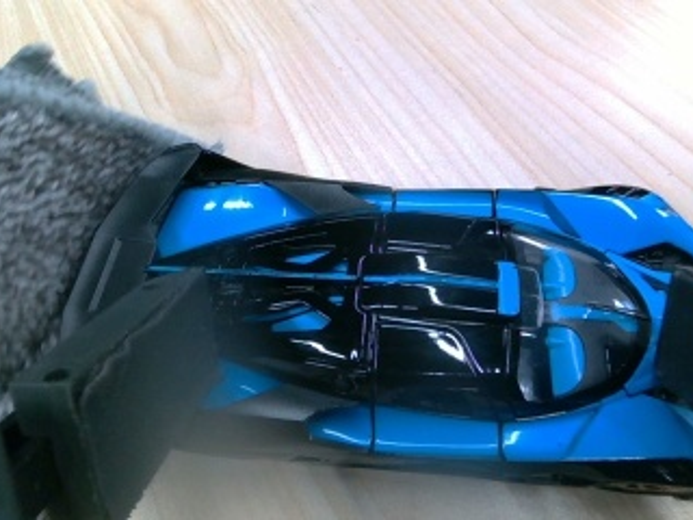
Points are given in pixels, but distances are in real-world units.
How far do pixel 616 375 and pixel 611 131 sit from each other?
0.094 metres

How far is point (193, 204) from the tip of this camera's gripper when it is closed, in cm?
5.9

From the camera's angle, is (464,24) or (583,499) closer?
(583,499)

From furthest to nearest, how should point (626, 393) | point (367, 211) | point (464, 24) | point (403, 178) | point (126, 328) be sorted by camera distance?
point (464, 24) > point (403, 178) > point (367, 211) > point (626, 393) > point (126, 328)

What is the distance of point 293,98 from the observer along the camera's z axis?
6.76 inches

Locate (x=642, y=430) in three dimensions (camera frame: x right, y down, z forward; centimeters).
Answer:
(5.6, 3.2, 8.4)

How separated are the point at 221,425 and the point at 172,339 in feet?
0.105

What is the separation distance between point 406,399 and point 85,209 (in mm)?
82

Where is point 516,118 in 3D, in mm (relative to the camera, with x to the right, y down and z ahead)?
(58, -48, 154)

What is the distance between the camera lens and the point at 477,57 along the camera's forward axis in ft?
0.561

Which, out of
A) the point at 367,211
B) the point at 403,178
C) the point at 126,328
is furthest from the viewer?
the point at 403,178

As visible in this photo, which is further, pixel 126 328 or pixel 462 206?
pixel 462 206

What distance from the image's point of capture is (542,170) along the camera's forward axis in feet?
0.469

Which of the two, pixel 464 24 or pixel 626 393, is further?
pixel 464 24

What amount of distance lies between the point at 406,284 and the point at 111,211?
0.232ft

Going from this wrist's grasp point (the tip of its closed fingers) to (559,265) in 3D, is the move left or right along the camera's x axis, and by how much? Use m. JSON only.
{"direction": "right", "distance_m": 0.028}

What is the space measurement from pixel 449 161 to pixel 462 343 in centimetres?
7.8

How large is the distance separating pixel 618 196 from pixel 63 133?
0.125 m

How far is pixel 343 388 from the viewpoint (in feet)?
0.302

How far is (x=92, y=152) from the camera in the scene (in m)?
0.110

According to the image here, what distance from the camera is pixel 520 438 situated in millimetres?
86

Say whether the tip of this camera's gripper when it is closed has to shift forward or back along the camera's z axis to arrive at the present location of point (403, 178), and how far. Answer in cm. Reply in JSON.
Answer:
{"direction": "forward", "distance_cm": 3.7}

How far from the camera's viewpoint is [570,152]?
0.474ft

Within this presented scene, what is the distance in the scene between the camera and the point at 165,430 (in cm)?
7.1

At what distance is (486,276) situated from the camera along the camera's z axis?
0.091 m

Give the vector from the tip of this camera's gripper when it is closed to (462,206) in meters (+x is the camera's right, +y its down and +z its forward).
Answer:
(0.008, -0.019, 0.000)

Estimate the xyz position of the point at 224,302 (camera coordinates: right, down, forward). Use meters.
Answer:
(-0.025, 0.009, 0.103)
